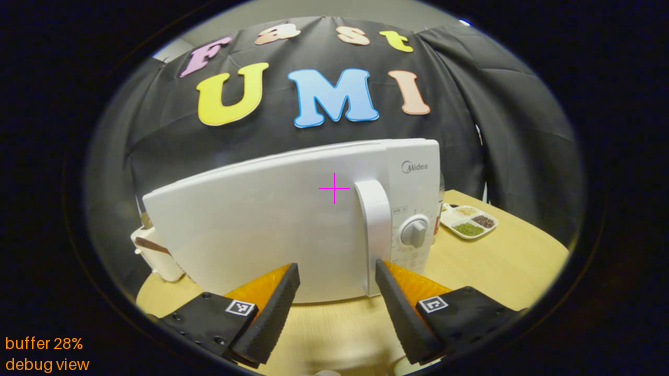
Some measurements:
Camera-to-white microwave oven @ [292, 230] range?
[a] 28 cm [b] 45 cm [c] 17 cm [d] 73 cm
[c]
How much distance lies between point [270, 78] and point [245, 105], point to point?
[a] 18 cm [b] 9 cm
[a]
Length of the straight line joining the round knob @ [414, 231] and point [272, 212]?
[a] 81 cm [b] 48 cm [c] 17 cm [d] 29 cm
[c]
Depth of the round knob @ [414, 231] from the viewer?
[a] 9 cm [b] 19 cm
[b]
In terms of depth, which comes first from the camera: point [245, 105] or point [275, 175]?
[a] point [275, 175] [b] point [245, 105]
[a]
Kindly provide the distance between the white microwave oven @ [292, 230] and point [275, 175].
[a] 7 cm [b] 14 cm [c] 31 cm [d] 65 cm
[a]
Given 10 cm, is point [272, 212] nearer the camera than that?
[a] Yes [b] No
[b]
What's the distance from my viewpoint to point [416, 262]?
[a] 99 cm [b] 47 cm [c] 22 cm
[c]
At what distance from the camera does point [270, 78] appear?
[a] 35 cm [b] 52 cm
[b]
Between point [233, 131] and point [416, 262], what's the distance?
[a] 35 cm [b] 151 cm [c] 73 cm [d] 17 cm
[c]
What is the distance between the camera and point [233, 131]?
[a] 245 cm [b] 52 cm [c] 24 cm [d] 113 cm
[b]
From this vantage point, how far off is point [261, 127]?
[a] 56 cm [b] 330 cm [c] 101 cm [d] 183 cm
[a]
